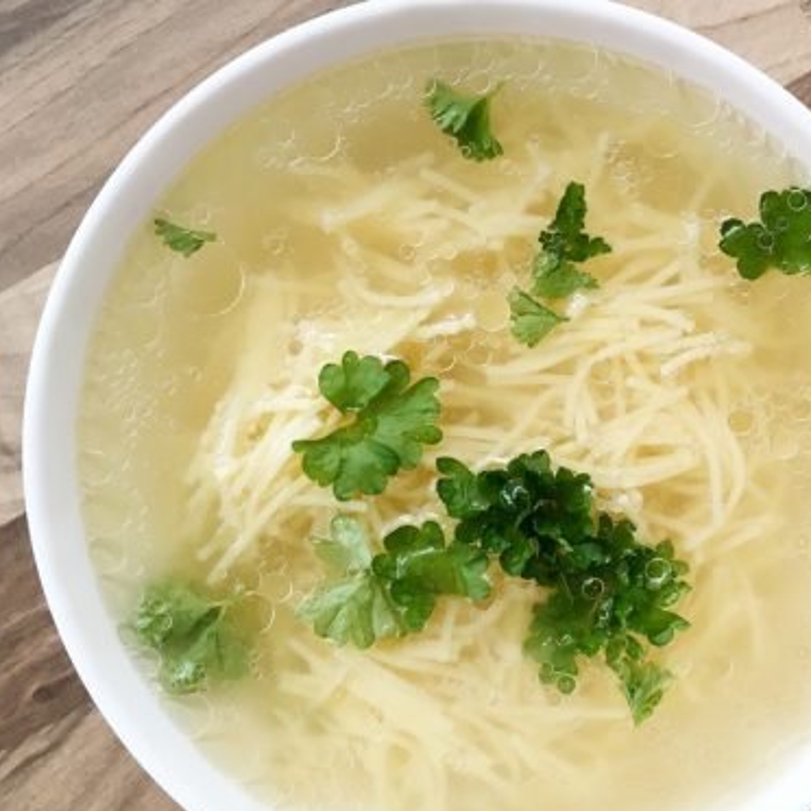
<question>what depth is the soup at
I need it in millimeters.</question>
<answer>354 millimeters</answer>
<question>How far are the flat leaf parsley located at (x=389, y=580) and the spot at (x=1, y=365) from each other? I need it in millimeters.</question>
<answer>85 millimeters</answer>
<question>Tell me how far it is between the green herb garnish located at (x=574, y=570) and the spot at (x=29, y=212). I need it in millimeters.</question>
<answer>117 millimeters</answer>
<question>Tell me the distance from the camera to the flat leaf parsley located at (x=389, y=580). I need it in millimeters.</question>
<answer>348 millimeters</answer>
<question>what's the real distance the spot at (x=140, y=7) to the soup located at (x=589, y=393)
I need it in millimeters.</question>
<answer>106 millimeters</answer>
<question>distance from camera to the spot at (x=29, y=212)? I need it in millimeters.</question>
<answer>382 millimeters</answer>
